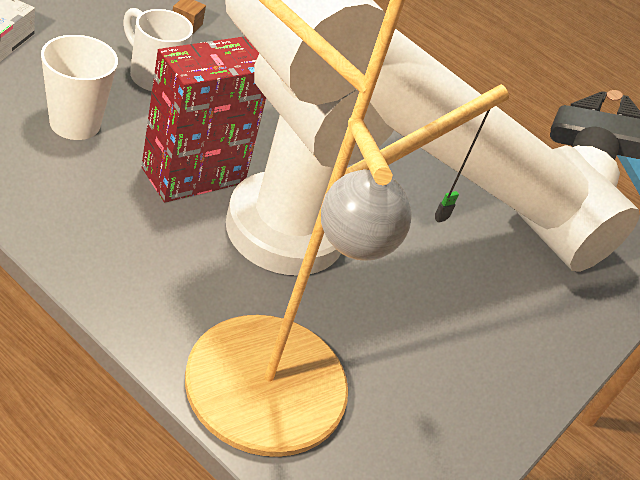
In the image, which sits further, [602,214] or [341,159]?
[602,214]

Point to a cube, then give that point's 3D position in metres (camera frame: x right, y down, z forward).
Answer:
(191, 12), at (-0.170, -0.301, 1.230)

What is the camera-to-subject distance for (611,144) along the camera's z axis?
114.4 centimetres

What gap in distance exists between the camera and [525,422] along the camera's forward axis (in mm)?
928

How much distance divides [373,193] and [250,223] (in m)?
0.436

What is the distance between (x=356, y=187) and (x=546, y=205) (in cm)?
51.3

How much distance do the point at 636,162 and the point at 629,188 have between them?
77.1 cm

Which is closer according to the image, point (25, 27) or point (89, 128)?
point (89, 128)

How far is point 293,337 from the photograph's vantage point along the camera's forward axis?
91.4cm

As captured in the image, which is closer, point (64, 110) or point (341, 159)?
point (341, 159)

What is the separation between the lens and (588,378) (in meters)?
0.990

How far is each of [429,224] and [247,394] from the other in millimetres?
353

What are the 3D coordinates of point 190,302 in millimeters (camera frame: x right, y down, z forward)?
(-130, 63, 932)

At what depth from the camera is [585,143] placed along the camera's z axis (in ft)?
3.738

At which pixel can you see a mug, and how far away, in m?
(149, 45), 1.104 m

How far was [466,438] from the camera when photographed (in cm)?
89.7

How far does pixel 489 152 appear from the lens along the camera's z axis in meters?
0.937

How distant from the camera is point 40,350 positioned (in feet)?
5.577

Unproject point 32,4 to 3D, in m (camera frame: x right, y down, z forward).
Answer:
(-0.375, -0.307, 1.213)
